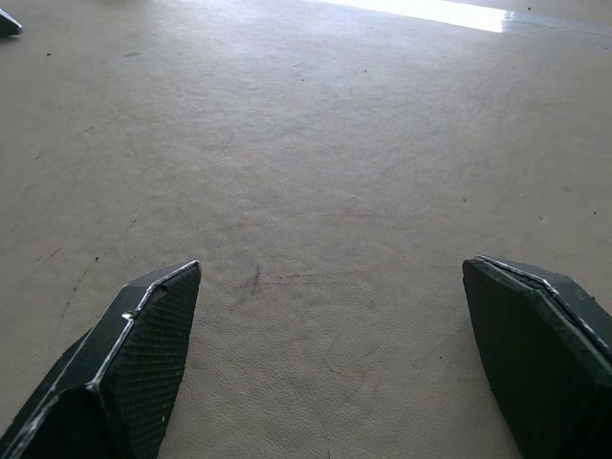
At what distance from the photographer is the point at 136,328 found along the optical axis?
67 mm

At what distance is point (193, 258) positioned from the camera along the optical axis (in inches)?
4.72

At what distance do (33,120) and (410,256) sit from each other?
0.184 m

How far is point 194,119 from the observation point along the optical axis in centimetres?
17.7

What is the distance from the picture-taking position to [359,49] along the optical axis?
0.237 metres

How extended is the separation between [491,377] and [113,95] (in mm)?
207

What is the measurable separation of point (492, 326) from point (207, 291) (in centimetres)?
7.6

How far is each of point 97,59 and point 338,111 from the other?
158 mm

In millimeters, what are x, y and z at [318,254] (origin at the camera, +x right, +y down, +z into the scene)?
(6, 7, 120)

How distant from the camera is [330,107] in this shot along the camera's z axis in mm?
183

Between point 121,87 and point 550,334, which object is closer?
point 550,334

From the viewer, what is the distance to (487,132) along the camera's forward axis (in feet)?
0.548

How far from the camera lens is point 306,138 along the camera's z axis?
164 millimetres

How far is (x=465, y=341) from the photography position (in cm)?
9.9

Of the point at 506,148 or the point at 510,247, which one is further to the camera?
the point at 506,148

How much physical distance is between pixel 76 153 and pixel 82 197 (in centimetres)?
3.2

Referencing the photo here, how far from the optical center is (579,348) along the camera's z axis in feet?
0.199

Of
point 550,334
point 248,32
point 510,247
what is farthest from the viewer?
point 248,32

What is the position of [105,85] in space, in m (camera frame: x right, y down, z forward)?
(-0.106, -0.080, 0.204)

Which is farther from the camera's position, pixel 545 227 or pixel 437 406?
pixel 545 227

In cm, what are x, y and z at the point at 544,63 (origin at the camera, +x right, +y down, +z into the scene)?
(14.3, -9.9, 21.8)

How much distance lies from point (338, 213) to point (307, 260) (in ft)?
0.076

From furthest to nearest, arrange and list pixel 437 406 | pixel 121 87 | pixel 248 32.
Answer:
pixel 248 32 → pixel 121 87 → pixel 437 406
